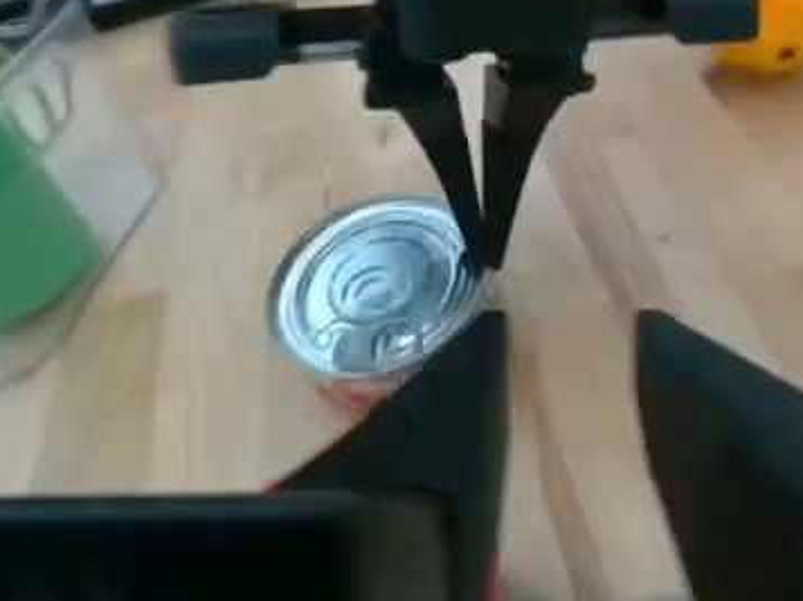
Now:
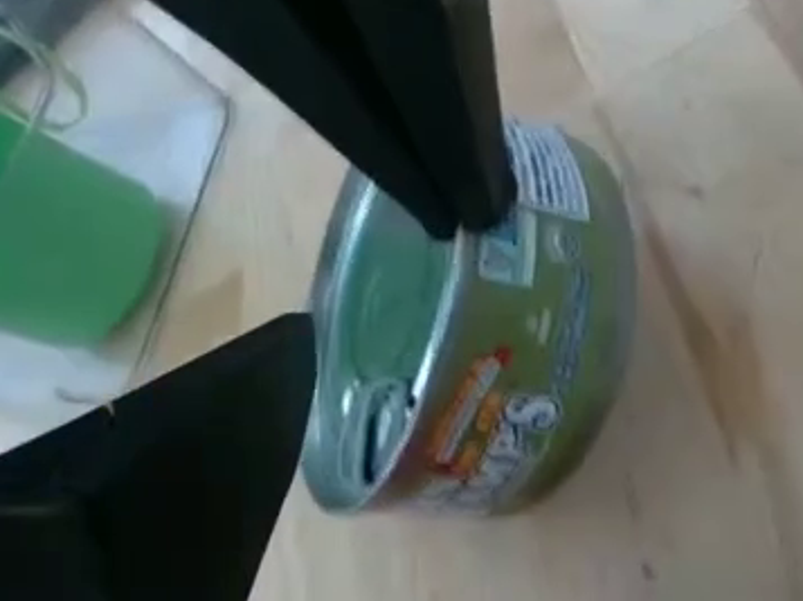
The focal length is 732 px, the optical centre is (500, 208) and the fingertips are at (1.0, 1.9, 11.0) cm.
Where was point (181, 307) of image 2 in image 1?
[98, 311]
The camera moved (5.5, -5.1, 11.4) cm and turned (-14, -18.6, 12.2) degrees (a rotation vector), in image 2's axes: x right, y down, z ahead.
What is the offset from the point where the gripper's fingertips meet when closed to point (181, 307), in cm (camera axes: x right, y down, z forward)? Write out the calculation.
In image 1: (98, 311)
Lens distortion: small
Without the rotation = (98, 311) rotated by (14, 18.6, -12.2) degrees = (380, 179)
Shift in x = 380 - 181 = 199 px
Pixels from centre = 380 - 500 = -120 px
Depth = (focal length * move right - pixels from centre * move ahead) / shift = (732 * 5.5 - (-120) * 11.4) / 199 = (4026 - (-1368)) / 199 = 5394 / 199 = 27.1 cm
Right of the camera = (x - centre x) * depth / focal length = (181 - 500) * 27.1 / 732 = -11.8 cm
Down from the camera = (y - centre y) * depth / focal length = (307 - 208) * 27.1 / 732 = 3.7 cm
Offset = (right, down, depth) - fingertips = (-11.8, 3.7, 27.1) - (1.0, 1.9, 11.0) = (-12.8, 1.8, 16.1) cm
Would closing now pinch that exact spot? no
